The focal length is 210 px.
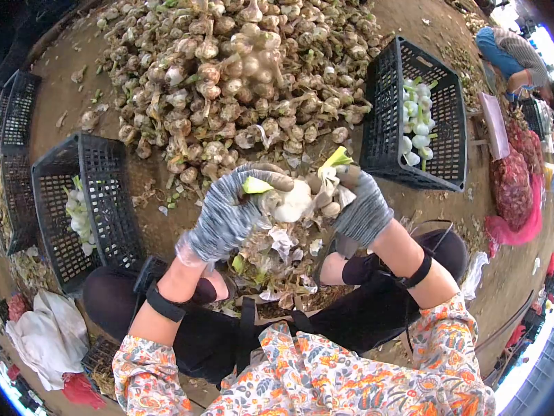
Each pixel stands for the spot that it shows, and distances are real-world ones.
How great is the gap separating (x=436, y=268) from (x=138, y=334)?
446 mm

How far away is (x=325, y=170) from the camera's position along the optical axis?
24.9 cm

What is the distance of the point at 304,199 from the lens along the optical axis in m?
0.246

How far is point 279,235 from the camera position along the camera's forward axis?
589mm

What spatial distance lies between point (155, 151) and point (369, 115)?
72.2cm

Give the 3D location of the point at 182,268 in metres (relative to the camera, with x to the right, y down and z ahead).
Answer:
(-0.112, 0.072, 0.228)

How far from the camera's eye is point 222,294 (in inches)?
21.49

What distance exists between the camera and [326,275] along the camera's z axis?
0.586 m

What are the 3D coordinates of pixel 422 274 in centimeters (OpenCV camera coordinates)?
(21.5, 9.6, 24.9)

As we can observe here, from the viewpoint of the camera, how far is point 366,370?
195mm

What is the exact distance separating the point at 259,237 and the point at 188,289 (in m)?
0.350

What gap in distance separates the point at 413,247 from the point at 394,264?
0.037m

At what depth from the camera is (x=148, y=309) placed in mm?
217

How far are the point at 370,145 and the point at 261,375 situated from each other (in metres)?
0.663

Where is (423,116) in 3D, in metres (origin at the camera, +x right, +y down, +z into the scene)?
(0.510, -0.318, 0.560)

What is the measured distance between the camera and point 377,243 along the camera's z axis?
272 millimetres

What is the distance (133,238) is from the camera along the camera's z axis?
560mm
